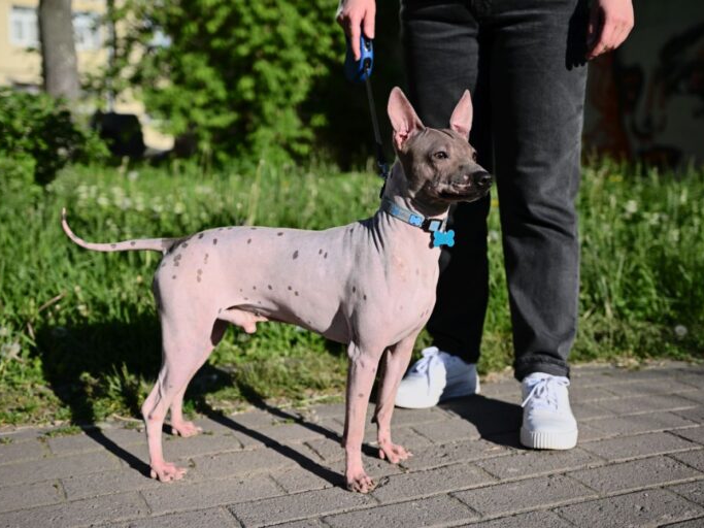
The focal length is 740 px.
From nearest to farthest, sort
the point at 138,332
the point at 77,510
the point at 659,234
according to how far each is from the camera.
the point at 77,510
the point at 138,332
the point at 659,234

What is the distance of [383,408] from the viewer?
9.18 feet

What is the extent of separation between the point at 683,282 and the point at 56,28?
10.2 m

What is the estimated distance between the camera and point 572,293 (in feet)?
10.3

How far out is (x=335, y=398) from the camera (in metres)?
3.51

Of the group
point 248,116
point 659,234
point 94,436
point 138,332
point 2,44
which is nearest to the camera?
point 94,436

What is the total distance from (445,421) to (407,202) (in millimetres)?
1122

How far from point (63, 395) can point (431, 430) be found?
172 centimetres

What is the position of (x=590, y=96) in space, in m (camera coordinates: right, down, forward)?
(4.51, -3.17, 14.04)

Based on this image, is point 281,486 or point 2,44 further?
point 2,44

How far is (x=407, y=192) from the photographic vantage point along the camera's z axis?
8.32 ft

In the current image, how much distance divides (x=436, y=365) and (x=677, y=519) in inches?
51.8

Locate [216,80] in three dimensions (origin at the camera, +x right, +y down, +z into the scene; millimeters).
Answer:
(-2524, -3419, 13842)

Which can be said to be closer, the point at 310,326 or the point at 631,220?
the point at 310,326

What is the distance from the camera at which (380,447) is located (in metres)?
2.79

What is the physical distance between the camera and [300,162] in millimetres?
14952

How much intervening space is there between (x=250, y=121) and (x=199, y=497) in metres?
12.7

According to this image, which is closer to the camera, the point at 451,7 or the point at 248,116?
the point at 451,7

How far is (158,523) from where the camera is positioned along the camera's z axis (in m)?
2.27

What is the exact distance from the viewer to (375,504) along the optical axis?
240 cm

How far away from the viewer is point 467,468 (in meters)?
2.69

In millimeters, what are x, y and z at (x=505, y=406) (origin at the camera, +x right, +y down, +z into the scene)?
(703, 653, 3391)

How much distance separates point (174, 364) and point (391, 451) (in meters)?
0.87
